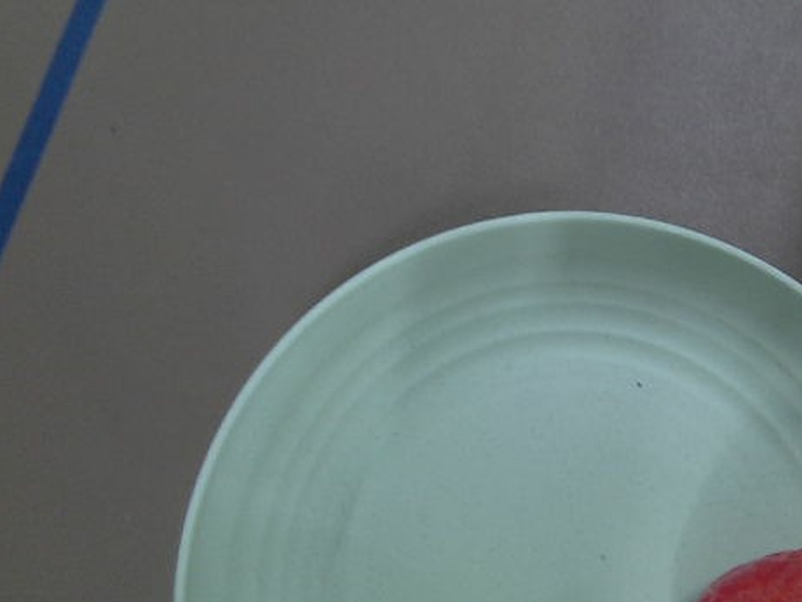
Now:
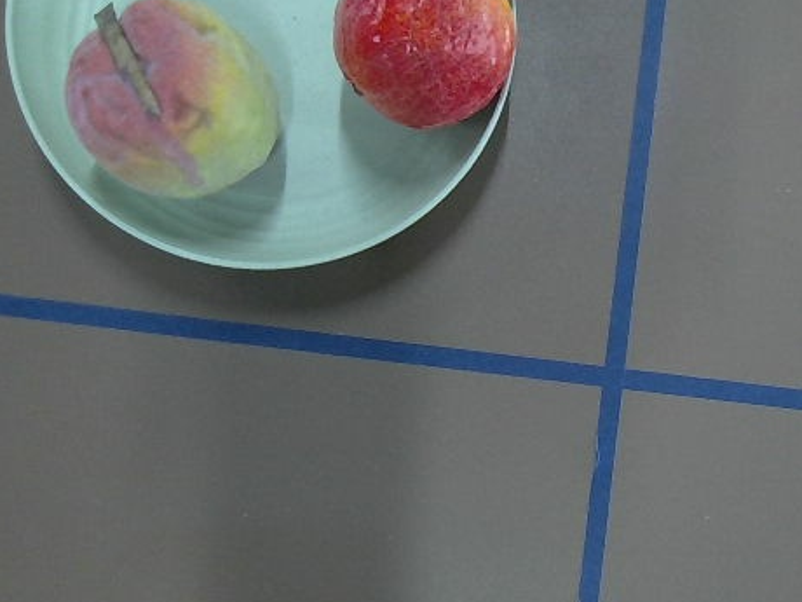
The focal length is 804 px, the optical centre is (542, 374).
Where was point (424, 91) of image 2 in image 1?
out of view
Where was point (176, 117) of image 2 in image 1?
out of view
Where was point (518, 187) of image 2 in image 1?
out of view
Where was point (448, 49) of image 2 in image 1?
out of view
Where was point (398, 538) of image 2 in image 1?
out of view
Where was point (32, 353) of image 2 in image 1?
out of view
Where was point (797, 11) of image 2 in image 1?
out of view
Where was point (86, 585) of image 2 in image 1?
out of view
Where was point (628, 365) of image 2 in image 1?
out of view
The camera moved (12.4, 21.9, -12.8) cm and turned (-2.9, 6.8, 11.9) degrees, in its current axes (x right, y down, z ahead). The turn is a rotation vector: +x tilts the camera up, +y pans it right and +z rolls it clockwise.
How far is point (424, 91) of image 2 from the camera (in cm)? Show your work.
Match in image 1: out of view, so can't triangulate
Depth by eye: about 34.1 cm
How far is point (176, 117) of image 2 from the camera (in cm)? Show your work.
Match in image 1: out of view, so can't triangulate
Depth by eye: about 31.8 cm
